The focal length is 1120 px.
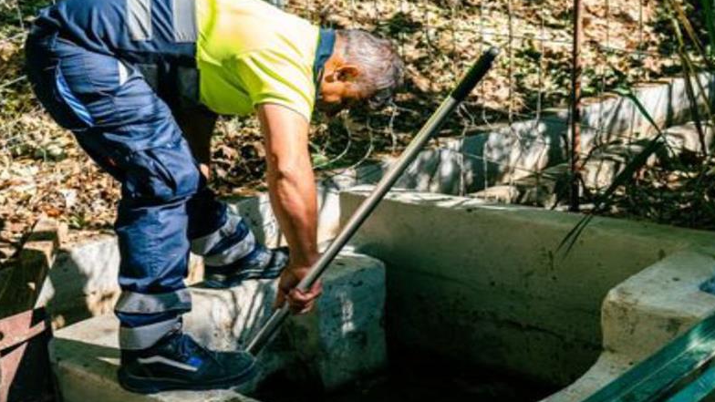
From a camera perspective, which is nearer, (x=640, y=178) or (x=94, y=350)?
(x=94, y=350)

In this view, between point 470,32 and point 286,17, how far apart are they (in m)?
3.30

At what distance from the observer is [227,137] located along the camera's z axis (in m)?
5.25

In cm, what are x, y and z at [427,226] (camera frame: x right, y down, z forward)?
(28, 10, 445)

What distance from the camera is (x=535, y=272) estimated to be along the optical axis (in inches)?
165

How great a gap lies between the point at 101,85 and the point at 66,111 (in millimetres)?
144

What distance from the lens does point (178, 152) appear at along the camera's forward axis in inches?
130

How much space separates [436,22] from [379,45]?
3.63 m

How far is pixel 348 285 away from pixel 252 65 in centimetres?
133

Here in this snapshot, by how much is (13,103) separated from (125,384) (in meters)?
2.49

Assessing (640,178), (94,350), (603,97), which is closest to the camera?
(94,350)

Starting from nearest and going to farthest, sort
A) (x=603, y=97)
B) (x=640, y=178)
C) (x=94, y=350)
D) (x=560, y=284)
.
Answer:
(x=94, y=350) < (x=560, y=284) < (x=640, y=178) < (x=603, y=97)

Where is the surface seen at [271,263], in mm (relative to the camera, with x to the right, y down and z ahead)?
(-312, 227, 4058)

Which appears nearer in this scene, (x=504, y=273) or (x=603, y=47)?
(x=504, y=273)

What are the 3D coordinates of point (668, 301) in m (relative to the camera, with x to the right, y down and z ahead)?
(0.90, 0.29, 3.26)

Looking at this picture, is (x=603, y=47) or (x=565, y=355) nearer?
(x=565, y=355)

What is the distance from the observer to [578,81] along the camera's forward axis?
15.1 ft

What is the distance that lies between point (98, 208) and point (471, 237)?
1535 mm

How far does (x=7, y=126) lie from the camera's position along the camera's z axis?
16.8 feet

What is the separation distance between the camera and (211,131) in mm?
3900

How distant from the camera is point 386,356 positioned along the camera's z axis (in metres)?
4.56

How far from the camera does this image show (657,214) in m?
4.58

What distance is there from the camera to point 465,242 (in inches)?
172
